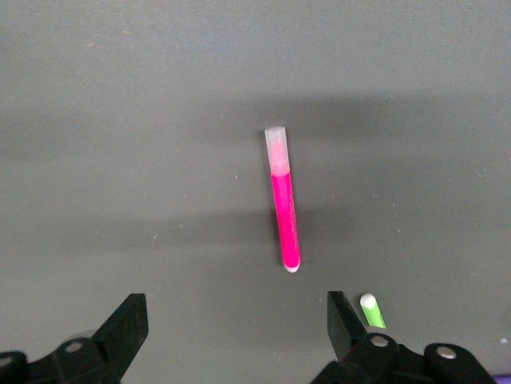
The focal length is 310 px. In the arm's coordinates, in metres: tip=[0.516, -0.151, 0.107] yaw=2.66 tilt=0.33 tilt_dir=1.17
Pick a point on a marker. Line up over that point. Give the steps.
Marker: pixel (283, 210)
Going straight down, the gripper lands at: (241, 216)
Gap right in the image ≈ 0.035 m
Gap up in the image ≈ 0.008 m
Image right, in the arm's axes = (cos(yaw), sin(yaw)) = (cos(2.66), sin(2.66)) = (-0.886, 0.463)
Image up, in the arm's axes = (-sin(yaw), cos(yaw)) = (-0.463, -0.886)
Move = gap right · image right + gap up · image up = 0.035 · (-0.886, 0.463) + 0.008 · (-0.463, -0.886) = (-0.035, 0.009) m
New position = tip + move = (0.516, -0.151) + (-0.035, 0.009) = (0.481, -0.142) m
Distance to move = √((-0.035)² + 0.009²) = 0.036 m
Lined up already (within 0.02 m)? 0.036 ≥ 0.02, so no
